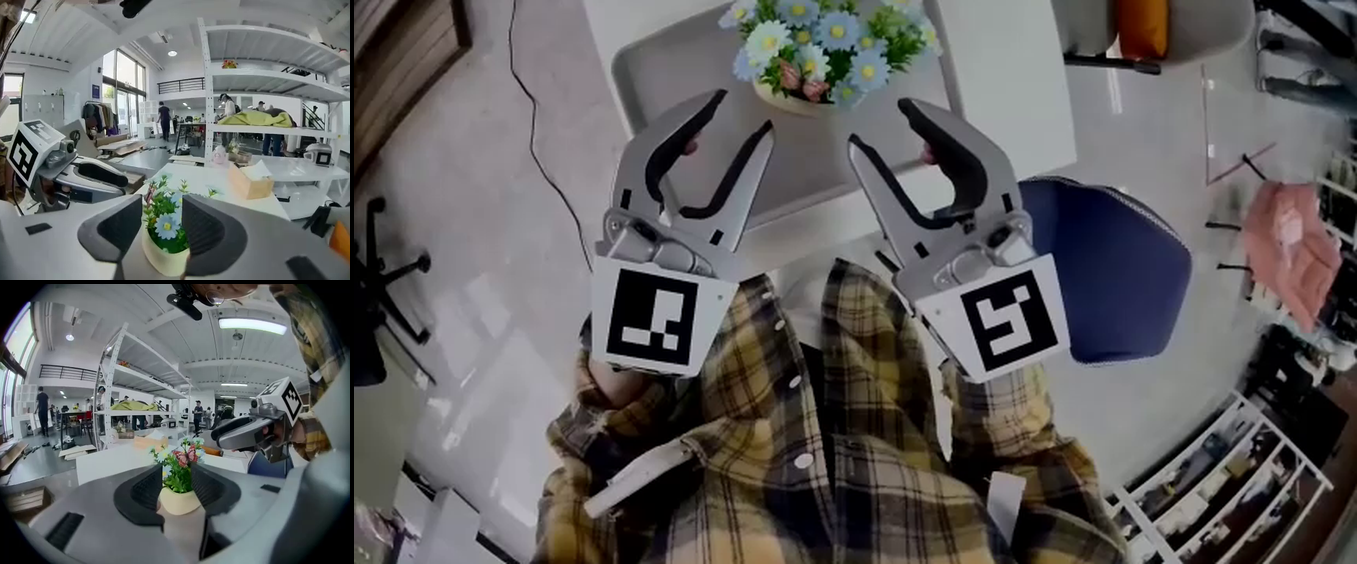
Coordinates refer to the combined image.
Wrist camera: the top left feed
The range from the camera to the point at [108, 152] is 2.244m.
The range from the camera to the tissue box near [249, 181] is 0.381m.
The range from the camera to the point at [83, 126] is 2.193m.
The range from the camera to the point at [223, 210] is 0.067m.
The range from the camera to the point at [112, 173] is 0.190m.
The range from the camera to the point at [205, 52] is 0.710m.
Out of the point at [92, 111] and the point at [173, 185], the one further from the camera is the point at [92, 111].
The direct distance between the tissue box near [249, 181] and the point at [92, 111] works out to 3.576m.
